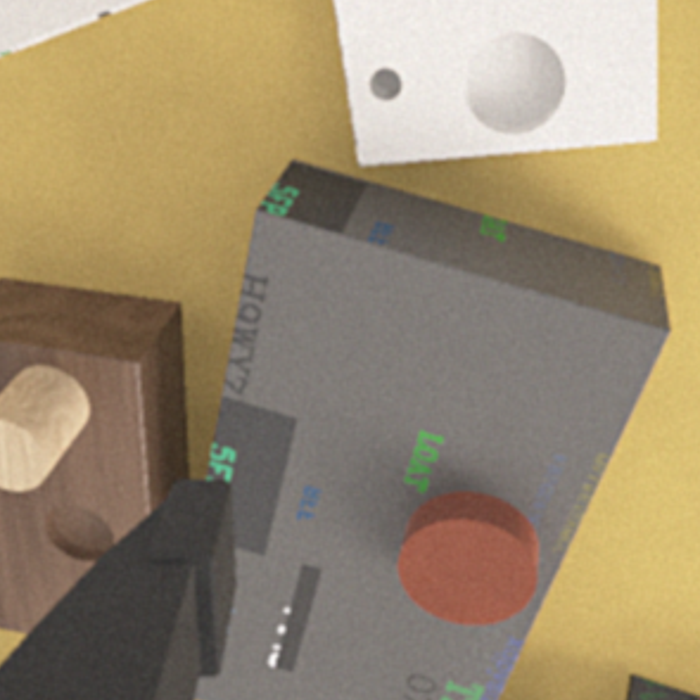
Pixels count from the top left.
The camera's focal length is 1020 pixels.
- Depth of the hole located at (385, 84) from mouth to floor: 0.4 inches
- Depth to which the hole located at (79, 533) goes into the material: 0.2 inches
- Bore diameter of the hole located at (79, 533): 1.0 inches
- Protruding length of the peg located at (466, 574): 0.5 inches
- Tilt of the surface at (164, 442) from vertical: 0°
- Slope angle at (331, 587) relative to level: 0°
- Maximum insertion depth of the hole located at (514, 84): 0.3 inches
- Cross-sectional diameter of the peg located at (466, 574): 1.7 inches
